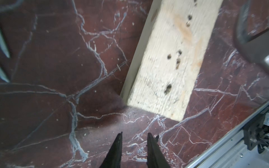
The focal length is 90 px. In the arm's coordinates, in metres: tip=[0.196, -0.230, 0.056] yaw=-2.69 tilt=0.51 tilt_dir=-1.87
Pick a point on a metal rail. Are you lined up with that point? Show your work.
Metal rail: at (218, 145)
Going straight down, the gripper lands at: (123, 117)
Gap right in the image ≈ 0.223 m
Gap up in the image ≈ -0.098 m
Image right, in the arm's axes = (cos(yaw), sin(yaw)) = (cos(-2.69), sin(-2.69)) = (-0.900, -0.436)
Image up, in the arm's axes = (-sin(yaw), cos(yaw)) = (0.436, -0.900)
Move = gap right × image right + gap up × image up = 0.223 × (-0.900, -0.436) + (-0.098) × (0.436, -0.900) = (-0.243, -0.009) m
Goal = tip + move = (0.196, -0.230) + (-0.243, -0.009) = (-0.047, -0.239) m
Distance to move = √((-0.243)² + (-0.009)²) = 0.243 m
Lined up (within 0.02 m)? 0.243 ≥ 0.02, so no
